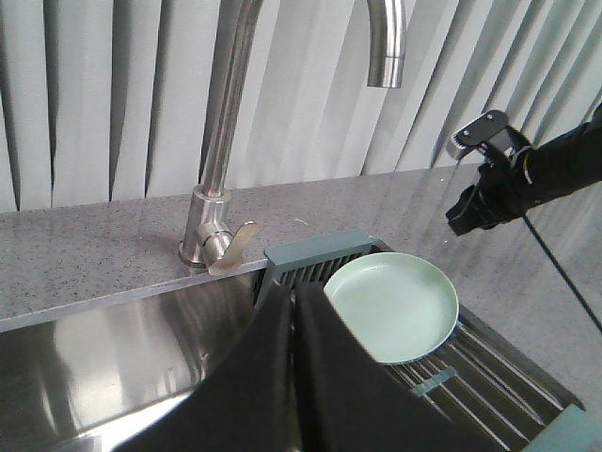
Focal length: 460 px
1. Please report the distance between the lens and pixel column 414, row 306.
0.641 m
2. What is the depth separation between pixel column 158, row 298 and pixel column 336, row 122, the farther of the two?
0.298 m
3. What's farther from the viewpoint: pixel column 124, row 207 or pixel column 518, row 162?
pixel column 124, row 207
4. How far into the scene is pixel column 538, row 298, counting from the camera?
0.695 m
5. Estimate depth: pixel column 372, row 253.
0.728 m
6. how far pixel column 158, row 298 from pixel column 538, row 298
0.546 m
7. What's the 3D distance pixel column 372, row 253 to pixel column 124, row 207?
0.372 m
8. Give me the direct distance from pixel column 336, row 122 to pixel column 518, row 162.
0.369 m
